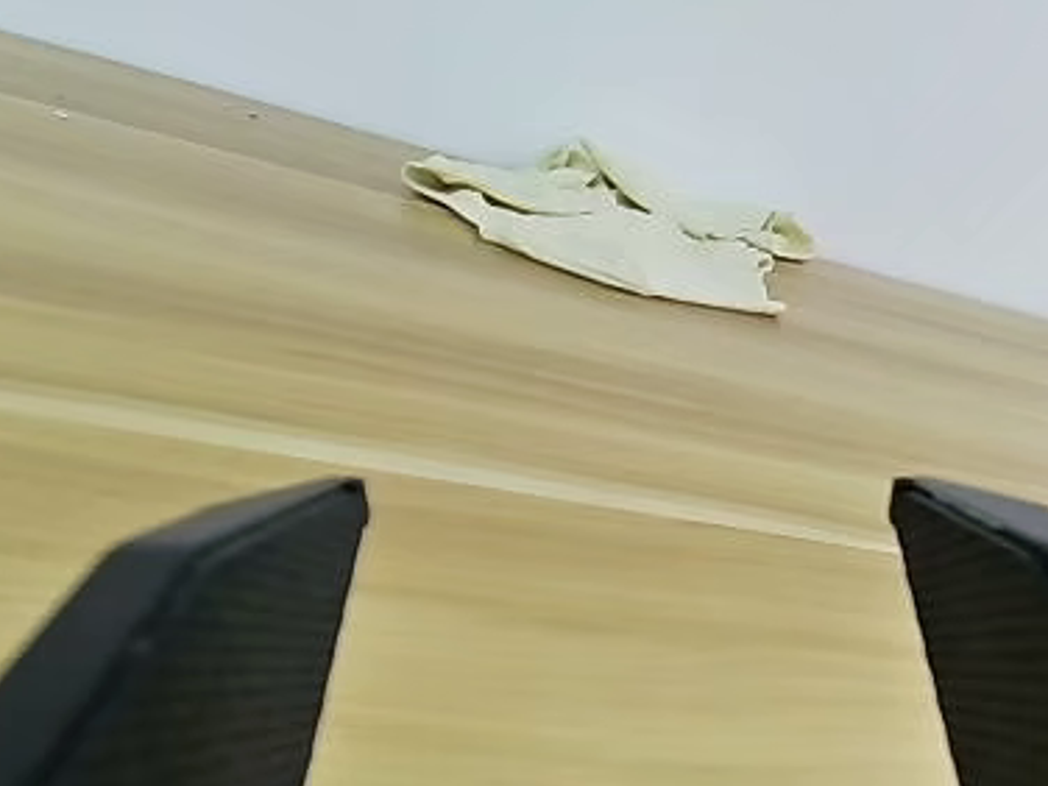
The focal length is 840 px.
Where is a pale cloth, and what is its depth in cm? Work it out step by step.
Location: (586, 216)
Edges: (433, 156), (764, 274)
Size in the image = sqrt((764 - 433)^2 + (274 - 156)^2) = 351 px
Real size: about 24.3 cm
Distance from the camera = focal length * real size / size in the image = 840 * 24.3 / 351 = 58.2 cm
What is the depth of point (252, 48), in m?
0.566
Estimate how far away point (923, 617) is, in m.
0.092
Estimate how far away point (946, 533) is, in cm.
8.5
